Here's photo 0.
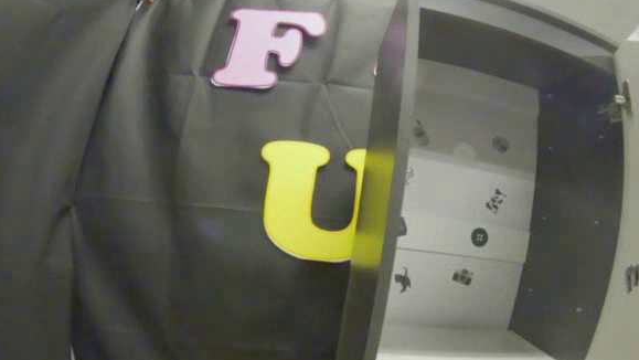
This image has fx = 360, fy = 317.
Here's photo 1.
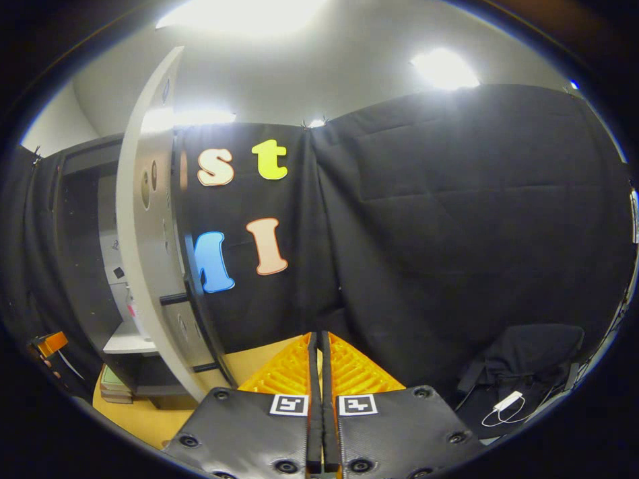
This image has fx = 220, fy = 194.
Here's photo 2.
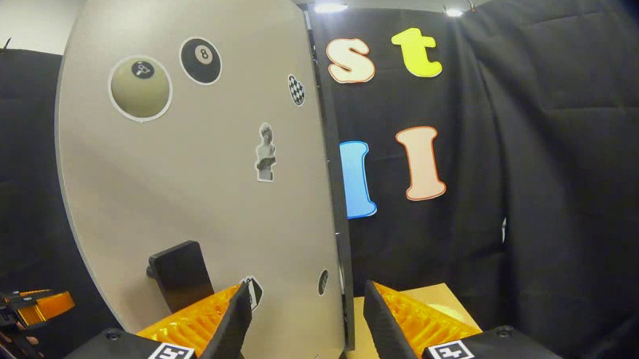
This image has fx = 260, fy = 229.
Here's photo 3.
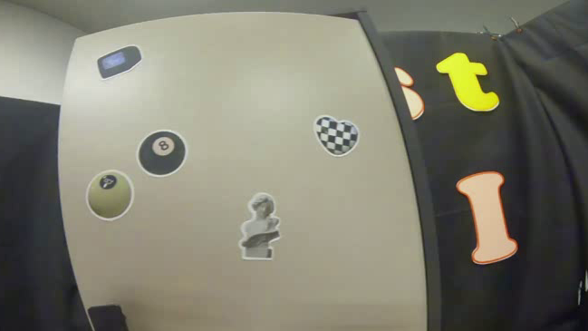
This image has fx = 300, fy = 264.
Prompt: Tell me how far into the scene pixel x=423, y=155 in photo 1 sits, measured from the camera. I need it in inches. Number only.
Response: 31

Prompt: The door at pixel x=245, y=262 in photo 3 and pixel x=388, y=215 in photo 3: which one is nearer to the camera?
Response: door at pixel x=245, y=262 in photo 3

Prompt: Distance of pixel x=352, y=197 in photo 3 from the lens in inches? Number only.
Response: 10

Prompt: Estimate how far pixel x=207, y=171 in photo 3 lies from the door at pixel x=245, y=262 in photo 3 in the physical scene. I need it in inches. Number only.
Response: 4

